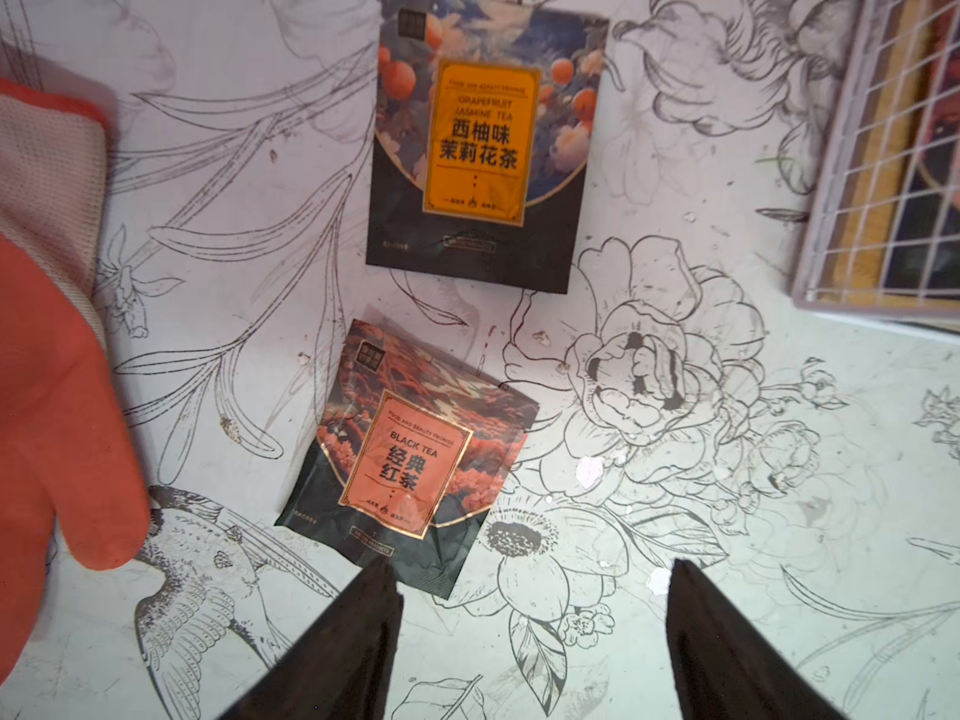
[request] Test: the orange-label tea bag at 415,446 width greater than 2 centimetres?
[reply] Yep
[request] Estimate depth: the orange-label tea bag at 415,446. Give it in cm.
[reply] Approximately 15.7 centimetres
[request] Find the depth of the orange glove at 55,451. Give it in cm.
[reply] Approximately 14.9 centimetres
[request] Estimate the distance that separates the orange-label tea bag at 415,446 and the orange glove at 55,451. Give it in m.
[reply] Approximately 0.131 metres
